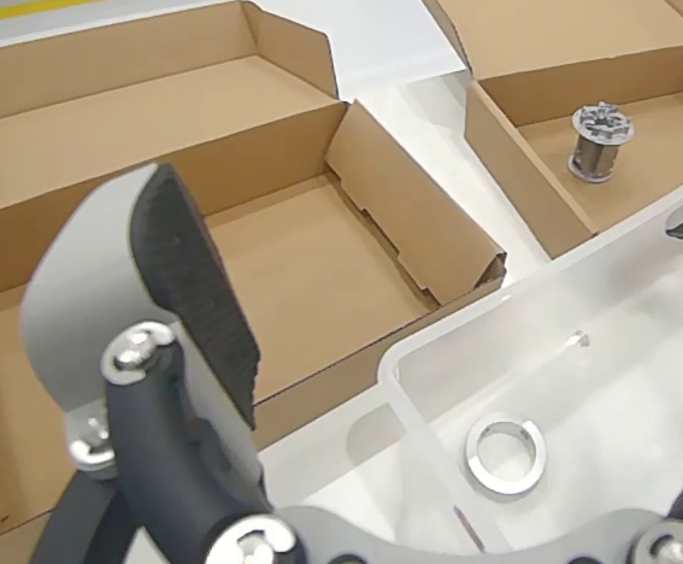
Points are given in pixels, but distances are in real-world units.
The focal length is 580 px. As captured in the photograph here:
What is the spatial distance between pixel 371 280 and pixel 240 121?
0.205 metres

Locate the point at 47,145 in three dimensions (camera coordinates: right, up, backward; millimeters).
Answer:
(-255, 120, -533)

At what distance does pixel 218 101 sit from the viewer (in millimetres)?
565

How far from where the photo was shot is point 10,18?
1.852 meters

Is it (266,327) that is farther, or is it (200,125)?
(200,125)

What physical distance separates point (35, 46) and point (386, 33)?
1358mm

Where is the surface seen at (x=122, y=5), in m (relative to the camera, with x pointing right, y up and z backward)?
(-0.718, 0.891, -1.877)

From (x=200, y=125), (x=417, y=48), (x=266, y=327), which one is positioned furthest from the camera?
(x=417, y=48)

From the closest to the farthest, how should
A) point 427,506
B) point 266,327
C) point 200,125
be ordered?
point 427,506 → point 266,327 → point 200,125

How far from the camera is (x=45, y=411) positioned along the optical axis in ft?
1.336

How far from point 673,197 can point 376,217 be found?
0.231m

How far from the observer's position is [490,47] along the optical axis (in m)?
0.533

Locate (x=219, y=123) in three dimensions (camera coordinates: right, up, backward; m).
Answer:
(-0.112, 0.145, -0.540)

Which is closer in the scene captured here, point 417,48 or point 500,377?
point 500,377

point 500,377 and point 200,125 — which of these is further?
point 200,125

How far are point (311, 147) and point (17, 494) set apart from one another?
31.1 centimetres

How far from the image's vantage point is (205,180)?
48.3cm

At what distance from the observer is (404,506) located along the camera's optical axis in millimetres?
358

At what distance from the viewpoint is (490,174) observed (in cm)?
52.2

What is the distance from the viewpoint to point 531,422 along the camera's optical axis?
383mm

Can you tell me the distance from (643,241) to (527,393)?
0.137m

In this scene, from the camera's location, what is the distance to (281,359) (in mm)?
421
